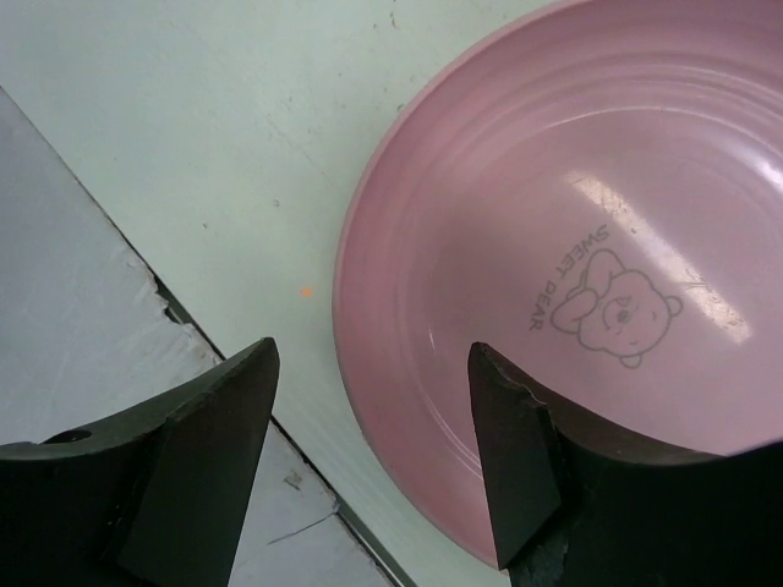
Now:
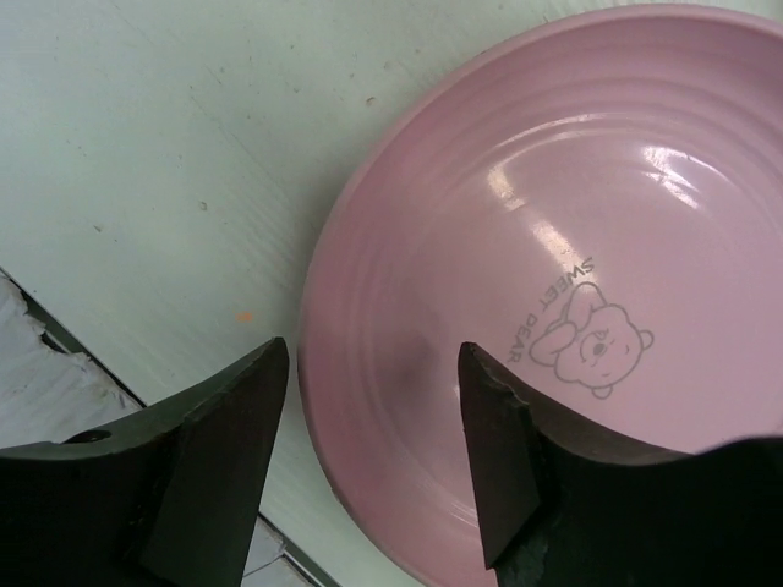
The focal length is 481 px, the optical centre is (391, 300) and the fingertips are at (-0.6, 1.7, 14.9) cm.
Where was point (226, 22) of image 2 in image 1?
[293, 64]
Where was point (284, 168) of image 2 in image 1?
[335, 167]
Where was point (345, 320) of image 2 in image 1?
[379, 290]
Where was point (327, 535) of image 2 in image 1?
[373, 495]
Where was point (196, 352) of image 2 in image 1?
[268, 322]
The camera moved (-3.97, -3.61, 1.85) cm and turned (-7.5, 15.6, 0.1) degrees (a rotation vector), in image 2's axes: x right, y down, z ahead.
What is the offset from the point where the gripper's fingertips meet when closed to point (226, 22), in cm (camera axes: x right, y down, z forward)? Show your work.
Same point in image 1: (293, 64)
Lens distortion: small
With the camera's turn undone = (293, 64) rotated by (7.5, -15.6, -0.1) degrees = (128, -51)
Disparity in x = 128 - 226 = -98 px
Pixels from centre = 128 - 391 = -263 px
Depth = (focal length × move right - pixels from centre × move ahead) / disparity = (481 × (-3.97) - (-263) × 1.85) / (-98) = (-1909.57 - (-486.55)) / (-98) = -1423.02 / (-98) = 14.5 cm
Right of the camera = (x - centre x) × depth / focal length = (226 - 391) × 14.5 / 481 = -5.0 cm
Down from the camera = (y - centre y) × depth / focal length = (22 - 300) × 14.5 / 481 = -8.4 cm
From the fingertips = (right, down, depth) - fingertips = (-5.0, -8.4, 14.5) - (-0.6, 1.7, 14.9) = (-4.4, -10.1, -0.4) cm
Between the fingers? no
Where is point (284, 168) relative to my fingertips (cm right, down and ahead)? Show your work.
Same point in image 1: (335, 167)
Lens distortion: small
With the camera's turn undone = (335, 167) rotated by (7.5, -15.6, -0.1) degrees = (187, 83)
Disparity in x = 187 - 284 = -97 px
Pixels from centre = 187 - 391 = -204 px
Depth = (focal length × move right - pixels from centre × move ahead) / disparity = (481 × (-3.97) - (-204) × 1.85) / (-97) = (-1909.57 - (-377.4)) / (-97) = -1532.17 / (-97) = 15.8 cm
Right of the camera = (x - centre x) × depth / focal length = (284 - 391) × 15.8 / 481 = -3.5 cm
Down from the camera = (y - centre y) × depth / focal length = (168 - 300) × 15.8 / 481 = -4.3 cm
From the fingertips = (right, down, depth) - fingertips = (-3.5, -4.3, 15.8) - (-0.6, 1.7, 14.9) = (-2.9, -6.0, 0.9) cm
Between the fingers? no
